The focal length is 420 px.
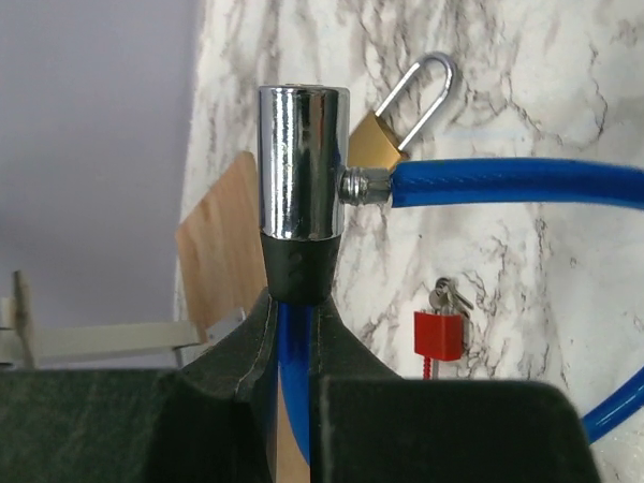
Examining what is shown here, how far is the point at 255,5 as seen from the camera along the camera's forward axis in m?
0.52

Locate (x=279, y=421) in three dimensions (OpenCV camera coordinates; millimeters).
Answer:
(-43, 184, 425)

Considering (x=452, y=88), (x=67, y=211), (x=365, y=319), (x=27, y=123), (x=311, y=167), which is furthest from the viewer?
(x=67, y=211)

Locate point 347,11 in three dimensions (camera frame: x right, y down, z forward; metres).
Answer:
(0.023, -0.214, 0.392)

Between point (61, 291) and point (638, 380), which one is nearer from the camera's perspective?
point (638, 380)

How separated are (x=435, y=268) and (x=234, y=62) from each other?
40.3cm

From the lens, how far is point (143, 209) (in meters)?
0.64

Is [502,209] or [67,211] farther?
[67,211]

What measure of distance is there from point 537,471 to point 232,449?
0.04 metres

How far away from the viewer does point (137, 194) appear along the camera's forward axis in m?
0.63

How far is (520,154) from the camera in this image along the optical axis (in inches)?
10.50

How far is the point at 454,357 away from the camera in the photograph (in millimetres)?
280

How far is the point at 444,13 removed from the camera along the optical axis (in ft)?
1.02

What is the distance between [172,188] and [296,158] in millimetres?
610

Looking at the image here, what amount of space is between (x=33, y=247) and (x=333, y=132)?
59.4 centimetres

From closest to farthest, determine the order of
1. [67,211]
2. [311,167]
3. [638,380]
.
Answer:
[311,167], [638,380], [67,211]

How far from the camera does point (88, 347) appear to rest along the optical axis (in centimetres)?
39.1

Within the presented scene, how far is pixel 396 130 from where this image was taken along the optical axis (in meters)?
0.34

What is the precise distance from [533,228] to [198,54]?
1.879ft

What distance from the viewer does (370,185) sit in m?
0.11

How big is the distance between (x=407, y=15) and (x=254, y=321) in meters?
0.32

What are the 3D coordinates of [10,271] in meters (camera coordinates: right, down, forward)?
(-0.408, 0.039, 0.541)

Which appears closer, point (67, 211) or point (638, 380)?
point (638, 380)
